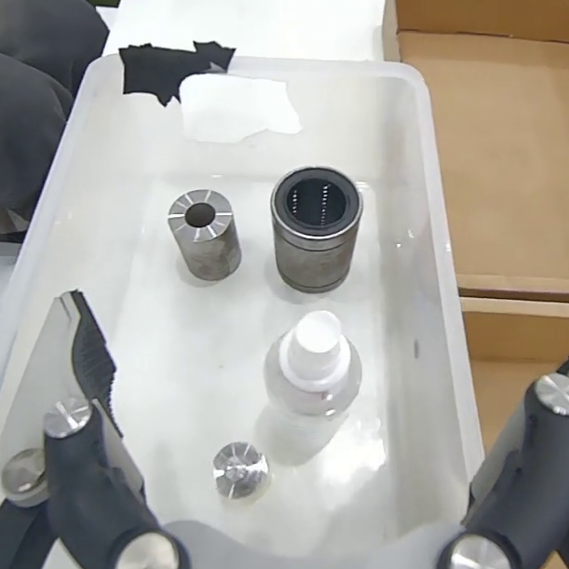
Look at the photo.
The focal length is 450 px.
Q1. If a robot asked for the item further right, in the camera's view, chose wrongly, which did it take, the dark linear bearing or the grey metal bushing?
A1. The grey metal bushing.

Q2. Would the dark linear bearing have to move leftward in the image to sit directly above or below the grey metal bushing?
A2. Yes.

